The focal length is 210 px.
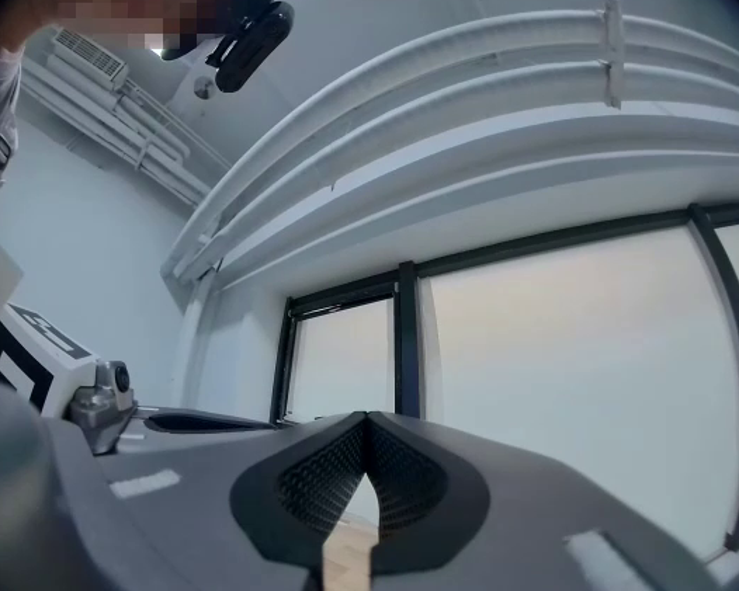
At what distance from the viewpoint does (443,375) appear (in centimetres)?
82.9

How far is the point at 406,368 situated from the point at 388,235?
560 millimetres

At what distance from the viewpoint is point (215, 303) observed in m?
1.659

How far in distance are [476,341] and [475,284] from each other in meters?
0.267

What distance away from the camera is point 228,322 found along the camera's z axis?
1374mm

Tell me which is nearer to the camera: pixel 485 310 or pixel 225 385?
pixel 485 310

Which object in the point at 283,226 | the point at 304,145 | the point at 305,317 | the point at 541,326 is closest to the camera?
the point at 541,326

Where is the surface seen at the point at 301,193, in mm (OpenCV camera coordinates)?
(-303, -460, 887)

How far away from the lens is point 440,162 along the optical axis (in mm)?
785

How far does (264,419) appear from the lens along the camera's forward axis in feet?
3.542

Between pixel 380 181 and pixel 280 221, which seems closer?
pixel 380 181

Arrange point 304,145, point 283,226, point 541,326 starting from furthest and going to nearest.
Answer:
point 304,145, point 283,226, point 541,326

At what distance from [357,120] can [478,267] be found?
1448 mm

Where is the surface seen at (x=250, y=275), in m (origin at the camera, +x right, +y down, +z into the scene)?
(-0.861, -0.152, 1.437)

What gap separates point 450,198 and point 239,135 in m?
2.115

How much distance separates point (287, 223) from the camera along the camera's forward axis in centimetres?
115.4

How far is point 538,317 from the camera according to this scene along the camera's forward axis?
70.8 cm

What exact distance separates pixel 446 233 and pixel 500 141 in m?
0.441

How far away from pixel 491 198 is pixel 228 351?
1635 mm

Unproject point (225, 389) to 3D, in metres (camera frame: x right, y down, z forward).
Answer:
(-0.889, 0.563, 1.089)

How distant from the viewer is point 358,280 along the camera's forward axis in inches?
47.92

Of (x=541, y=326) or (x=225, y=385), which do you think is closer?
(x=541, y=326)

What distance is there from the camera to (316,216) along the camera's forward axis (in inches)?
42.83
